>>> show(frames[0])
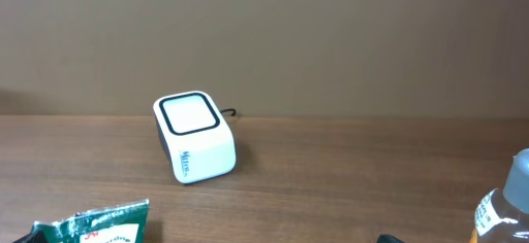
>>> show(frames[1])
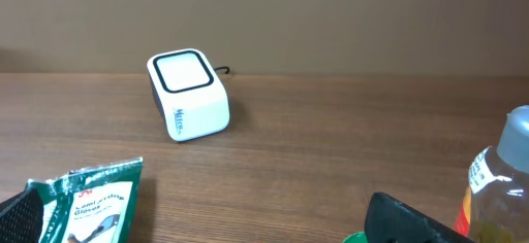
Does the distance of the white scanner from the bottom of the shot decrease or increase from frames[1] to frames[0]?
decrease
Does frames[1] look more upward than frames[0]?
no
